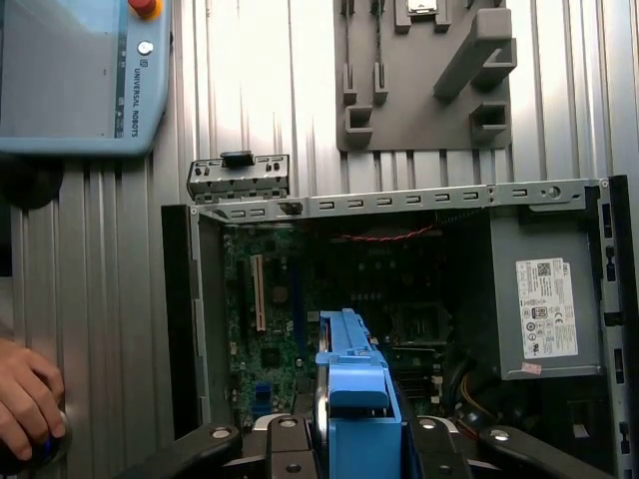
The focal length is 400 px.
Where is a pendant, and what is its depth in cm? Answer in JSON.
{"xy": [80, 70], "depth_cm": 45.8}
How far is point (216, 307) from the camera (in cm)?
38.2
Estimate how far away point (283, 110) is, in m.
0.481
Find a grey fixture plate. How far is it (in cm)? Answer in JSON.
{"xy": [429, 70], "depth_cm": 47.1}
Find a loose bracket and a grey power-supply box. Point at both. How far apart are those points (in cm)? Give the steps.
Loose bracket: at (240, 178), depth ≈ 34.3 cm
Grey power-supply box: at (544, 308), depth ≈ 31.1 cm
Gap in the image plane ≈ 27.0 cm
Depth gap = 34.3 - 31.1 = 3.2 cm
Total distance = √(gap in the image plane² + depth gap²) = √(27.0² + 3.2²) = 27.2 cm
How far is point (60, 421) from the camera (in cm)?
45.2
